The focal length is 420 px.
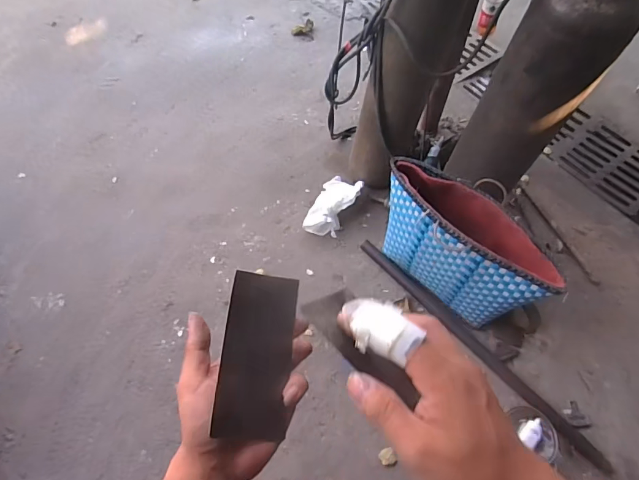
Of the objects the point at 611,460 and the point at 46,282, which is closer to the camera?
the point at 611,460

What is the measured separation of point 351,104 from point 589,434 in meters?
1.625

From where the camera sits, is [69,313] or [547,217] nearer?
[69,313]

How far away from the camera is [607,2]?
3.013 feet

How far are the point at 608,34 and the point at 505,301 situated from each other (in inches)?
28.89

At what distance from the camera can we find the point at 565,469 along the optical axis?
125.2cm

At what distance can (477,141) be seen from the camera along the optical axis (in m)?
1.368

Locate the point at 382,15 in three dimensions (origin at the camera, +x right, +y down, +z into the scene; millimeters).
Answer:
(183, -645, 1194)

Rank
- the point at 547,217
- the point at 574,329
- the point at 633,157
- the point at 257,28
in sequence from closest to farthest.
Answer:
the point at 574,329
the point at 547,217
the point at 633,157
the point at 257,28

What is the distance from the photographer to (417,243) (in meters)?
1.363

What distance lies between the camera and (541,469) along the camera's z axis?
244mm

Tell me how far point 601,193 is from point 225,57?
1.991 metres

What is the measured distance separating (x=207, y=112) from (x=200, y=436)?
1.977 meters

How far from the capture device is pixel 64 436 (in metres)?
1.270

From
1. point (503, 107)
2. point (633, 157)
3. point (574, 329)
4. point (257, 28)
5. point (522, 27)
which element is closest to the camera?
point (522, 27)

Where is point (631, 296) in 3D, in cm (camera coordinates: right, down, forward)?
(117.6, 21.3, 156.3)

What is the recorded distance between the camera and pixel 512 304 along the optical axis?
4.123ft

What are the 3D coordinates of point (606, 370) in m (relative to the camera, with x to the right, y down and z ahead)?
(0.986, 0.448, 1.429)

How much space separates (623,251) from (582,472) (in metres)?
0.866

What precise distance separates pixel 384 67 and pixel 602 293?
116.3 centimetres

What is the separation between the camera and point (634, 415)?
1.359 meters

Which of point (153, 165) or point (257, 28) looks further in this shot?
point (257, 28)

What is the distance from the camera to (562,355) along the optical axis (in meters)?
1.433
